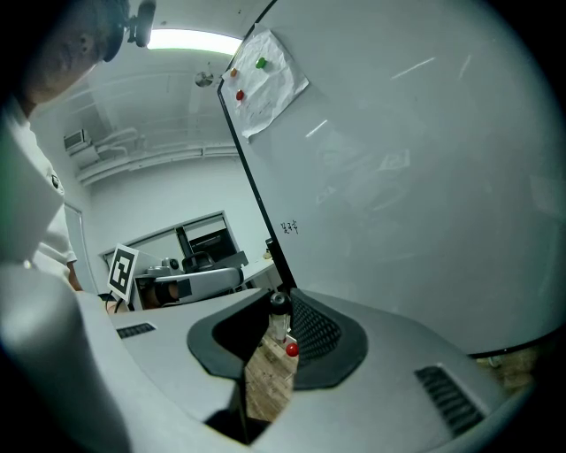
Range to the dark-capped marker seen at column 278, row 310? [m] 0.098 m
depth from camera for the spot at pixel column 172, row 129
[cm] 166.5 cm
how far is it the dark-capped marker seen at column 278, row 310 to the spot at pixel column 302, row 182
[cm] 20.2 cm
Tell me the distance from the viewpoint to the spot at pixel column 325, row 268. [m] 0.255 m
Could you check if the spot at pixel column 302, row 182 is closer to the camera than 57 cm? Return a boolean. true
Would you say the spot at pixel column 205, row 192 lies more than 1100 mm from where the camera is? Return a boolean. true
